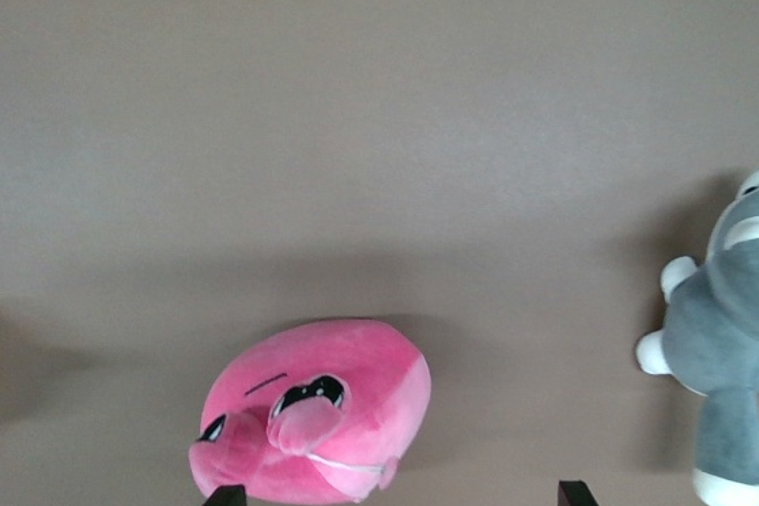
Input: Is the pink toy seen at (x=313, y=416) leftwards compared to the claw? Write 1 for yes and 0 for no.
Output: 1
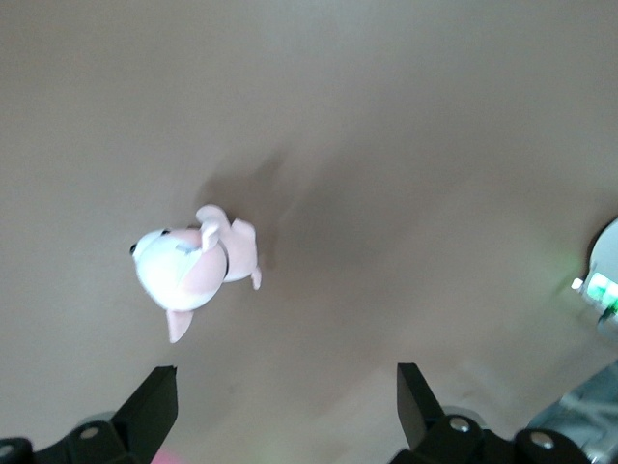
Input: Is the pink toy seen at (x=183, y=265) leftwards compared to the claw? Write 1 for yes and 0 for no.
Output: 1
